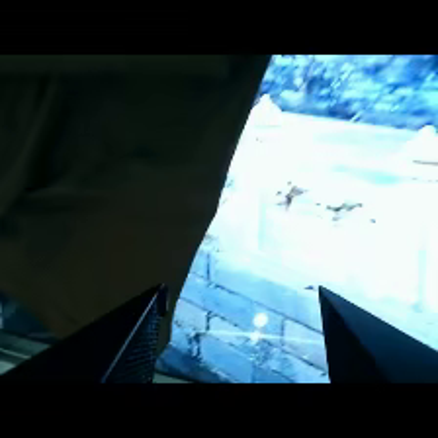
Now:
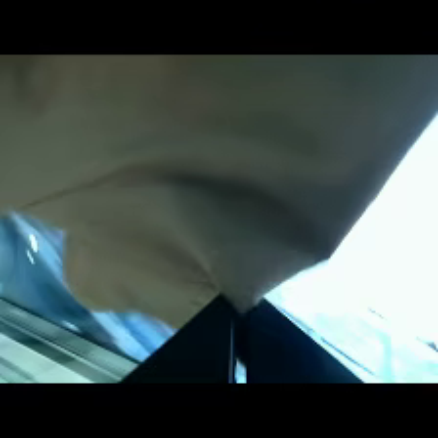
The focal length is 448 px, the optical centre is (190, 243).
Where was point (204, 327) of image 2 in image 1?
on the gripper
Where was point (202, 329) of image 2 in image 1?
on the gripper
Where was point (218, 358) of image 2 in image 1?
on the gripper
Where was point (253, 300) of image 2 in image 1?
on the gripper
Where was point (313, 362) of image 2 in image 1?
on the gripper
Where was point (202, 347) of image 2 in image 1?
on the gripper
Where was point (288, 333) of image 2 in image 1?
on the gripper
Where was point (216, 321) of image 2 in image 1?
on the gripper
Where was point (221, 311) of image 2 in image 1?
on the gripper
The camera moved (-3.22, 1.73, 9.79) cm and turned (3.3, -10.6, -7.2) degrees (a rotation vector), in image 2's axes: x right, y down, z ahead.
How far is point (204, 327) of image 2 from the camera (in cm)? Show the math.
Match in image 1: it moves with the camera, so can't triangulate
Estimated depth ≈ 12.6 cm
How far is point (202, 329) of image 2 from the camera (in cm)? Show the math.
Match in image 1: it moves with the camera, so can't triangulate
Estimated depth ≈ 12.5 cm
